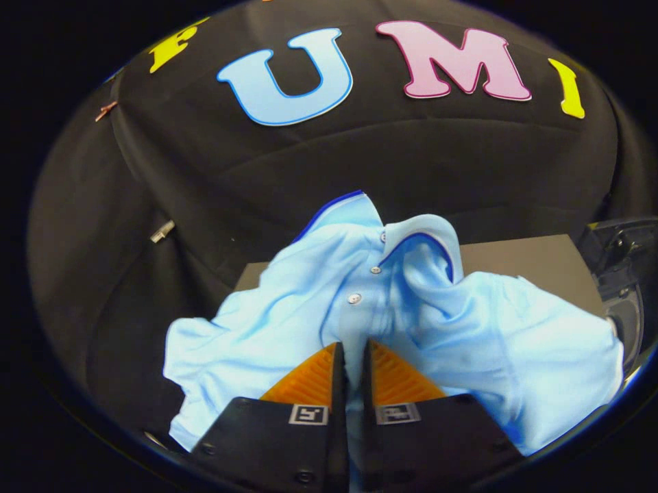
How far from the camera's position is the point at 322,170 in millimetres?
591

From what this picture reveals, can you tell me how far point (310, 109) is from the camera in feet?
1.493

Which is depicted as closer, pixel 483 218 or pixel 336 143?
pixel 336 143

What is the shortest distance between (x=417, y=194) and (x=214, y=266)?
868 millimetres

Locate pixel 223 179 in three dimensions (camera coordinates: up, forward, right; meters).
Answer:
(0.247, 0.631, -0.350)

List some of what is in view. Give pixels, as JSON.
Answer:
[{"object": "light blue polo shirt", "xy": [295, 322]}]

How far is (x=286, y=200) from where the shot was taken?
684 millimetres

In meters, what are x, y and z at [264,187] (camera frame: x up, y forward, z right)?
(0.209, 0.651, -0.205)

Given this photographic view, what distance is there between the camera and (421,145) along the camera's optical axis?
0.495 m

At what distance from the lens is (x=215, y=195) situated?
68.0 centimetres

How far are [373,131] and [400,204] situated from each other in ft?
0.905

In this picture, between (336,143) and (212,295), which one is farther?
(212,295)

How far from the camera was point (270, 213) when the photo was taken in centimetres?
72.8

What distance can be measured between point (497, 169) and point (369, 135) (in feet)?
1.347

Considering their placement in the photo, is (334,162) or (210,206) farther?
(210,206)

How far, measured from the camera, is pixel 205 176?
2.035ft

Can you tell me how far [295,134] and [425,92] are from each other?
36.4 cm

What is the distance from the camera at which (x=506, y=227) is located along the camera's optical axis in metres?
0.640
